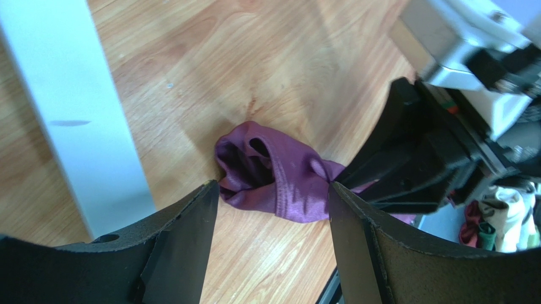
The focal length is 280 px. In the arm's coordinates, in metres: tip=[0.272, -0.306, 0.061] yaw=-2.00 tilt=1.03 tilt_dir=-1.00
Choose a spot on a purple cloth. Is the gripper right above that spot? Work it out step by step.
Purple cloth: at (277, 180)
Where the gripper would land: (228, 179)
Error right in the picture ≈ 0.021 m
Error up in the picture ≈ 0.001 m
Picture right, in the arm's axes = (cos(yaw), sin(yaw)) = (cos(-2.00), sin(-2.00)) = (-0.416, -0.909)
Picture up, in the arm's axes = (-sin(yaw), cos(yaw)) = (0.909, -0.416)
Move = error right · picture right + error up · picture up = 0.021 · (-0.416, -0.909) + 0.001 · (0.909, -0.416) = (-0.008, -0.020) m
Goal = tip + move = (0.272, -0.306) + (-0.008, -0.020) = (0.264, -0.326) m
Length of the move = √((-0.008)² + (-0.020)²) = 0.022 m
Lined up (within 0.02 m)? 0.022 ≥ 0.02, so no
